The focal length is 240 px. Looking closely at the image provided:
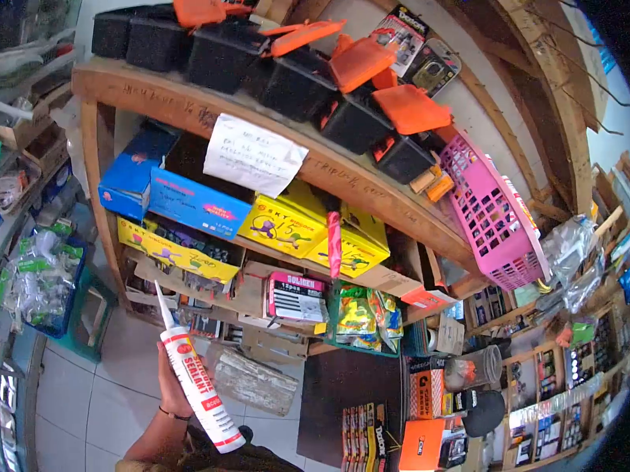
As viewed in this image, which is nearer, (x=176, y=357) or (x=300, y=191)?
(x=176, y=357)

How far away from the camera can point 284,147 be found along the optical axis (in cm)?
26.3

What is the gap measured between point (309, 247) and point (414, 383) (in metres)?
0.701

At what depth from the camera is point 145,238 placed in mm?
458

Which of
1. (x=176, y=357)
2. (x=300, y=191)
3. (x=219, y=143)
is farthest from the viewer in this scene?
(x=300, y=191)

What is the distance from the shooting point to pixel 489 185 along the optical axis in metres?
0.399

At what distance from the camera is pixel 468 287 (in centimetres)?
62.2

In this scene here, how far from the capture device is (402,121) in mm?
286

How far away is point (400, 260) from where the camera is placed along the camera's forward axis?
70.4cm

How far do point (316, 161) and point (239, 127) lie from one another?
0.325 feet

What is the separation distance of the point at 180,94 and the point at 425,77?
58.5 cm

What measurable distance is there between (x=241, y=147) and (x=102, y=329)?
1124mm

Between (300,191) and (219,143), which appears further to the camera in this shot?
(300,191)

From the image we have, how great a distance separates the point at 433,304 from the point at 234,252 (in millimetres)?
643

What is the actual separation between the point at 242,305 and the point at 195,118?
1.881 feet

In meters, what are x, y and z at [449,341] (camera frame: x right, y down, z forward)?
(0.524, 0.393, 0.757)

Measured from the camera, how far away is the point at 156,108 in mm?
204

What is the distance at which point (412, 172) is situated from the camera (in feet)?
1.108

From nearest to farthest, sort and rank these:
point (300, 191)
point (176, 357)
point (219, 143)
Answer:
point (219, 143) → point (176, 357) → point (300, 191)

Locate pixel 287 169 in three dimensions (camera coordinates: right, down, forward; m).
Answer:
(-0.033, -0.081, 0.287)

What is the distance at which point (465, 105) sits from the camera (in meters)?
0.569

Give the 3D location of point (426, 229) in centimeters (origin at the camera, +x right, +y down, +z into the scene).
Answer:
(18.6, -1.2, 37.2)
